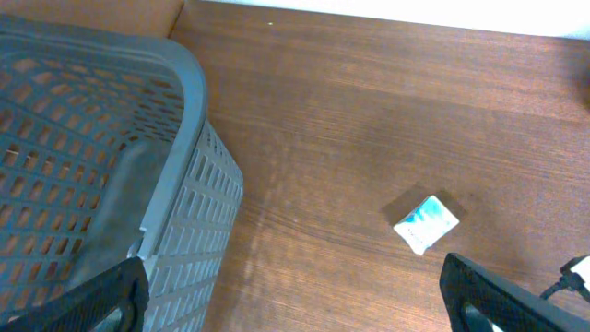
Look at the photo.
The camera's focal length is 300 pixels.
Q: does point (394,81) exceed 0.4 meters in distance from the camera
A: Yes
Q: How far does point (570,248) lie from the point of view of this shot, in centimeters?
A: 41.3 centimeters from the camera.
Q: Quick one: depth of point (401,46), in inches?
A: It's roughly 21.2 inches from the lens.
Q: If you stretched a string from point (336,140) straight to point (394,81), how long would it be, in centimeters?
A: Roughly 14.8 centimeters in a straight line.
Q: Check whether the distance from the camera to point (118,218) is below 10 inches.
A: No
